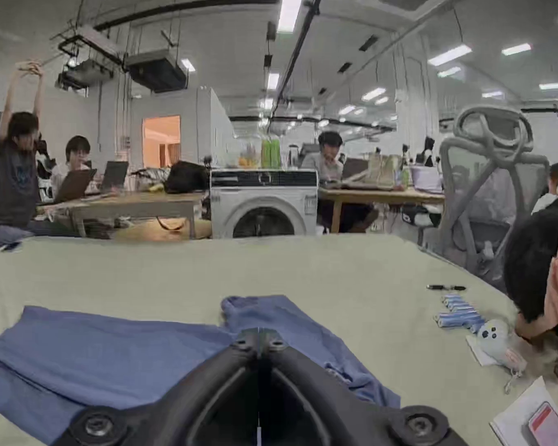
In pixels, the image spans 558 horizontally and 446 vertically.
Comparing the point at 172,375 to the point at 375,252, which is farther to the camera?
the point at 375,252

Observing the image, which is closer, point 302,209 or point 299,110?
point 302,209

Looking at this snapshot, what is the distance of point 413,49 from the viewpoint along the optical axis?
4710 millimetres

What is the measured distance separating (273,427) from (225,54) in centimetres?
804.0

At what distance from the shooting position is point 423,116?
5208 mm

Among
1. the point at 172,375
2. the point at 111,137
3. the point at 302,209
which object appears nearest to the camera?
the point at 172,375

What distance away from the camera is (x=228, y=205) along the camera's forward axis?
3.983 ft

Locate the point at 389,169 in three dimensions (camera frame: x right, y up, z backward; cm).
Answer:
(66.6, 32.0, -127.9)

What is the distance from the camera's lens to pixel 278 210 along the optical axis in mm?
1274

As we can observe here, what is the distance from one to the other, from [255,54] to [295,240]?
7497 millimetres

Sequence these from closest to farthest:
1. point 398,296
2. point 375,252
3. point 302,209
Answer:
point 398,296
point 375,252
point 302,209

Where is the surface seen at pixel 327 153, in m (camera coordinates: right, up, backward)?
(0.465, 0.655, -2.102)

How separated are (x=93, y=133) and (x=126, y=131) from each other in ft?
2.937

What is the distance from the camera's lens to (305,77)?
7112 millimetres

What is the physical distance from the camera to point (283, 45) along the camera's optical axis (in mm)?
5828

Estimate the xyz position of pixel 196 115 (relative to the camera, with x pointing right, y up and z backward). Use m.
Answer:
(-2.106, 2.844, -5.423)

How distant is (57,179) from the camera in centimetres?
113.8

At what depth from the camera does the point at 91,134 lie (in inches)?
168.27

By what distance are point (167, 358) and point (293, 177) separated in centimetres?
107.8

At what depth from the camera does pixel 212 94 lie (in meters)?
5.461

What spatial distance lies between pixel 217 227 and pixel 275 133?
6.977m

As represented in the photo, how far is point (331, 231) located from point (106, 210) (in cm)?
126.2

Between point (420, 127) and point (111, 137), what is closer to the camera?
point (111, 137)
